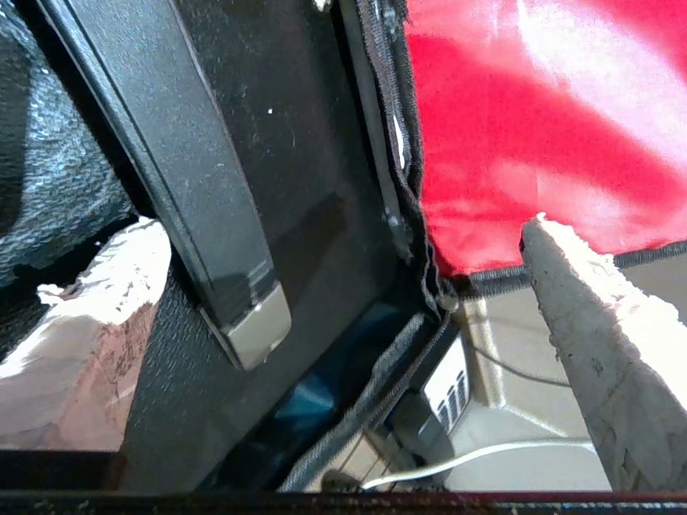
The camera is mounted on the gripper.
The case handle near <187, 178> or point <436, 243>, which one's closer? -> The case handle near <187, 178> is nearer.
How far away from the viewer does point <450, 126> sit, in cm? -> It's roughly 20.1 centimeters from the lens.
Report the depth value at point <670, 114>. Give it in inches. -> It's 7.5 inches away.
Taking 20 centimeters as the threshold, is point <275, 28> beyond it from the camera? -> nope
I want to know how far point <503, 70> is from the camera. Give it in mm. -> Approximately 186 millimeters.
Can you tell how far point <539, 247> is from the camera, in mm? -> Somewhere near 109 millimeters.
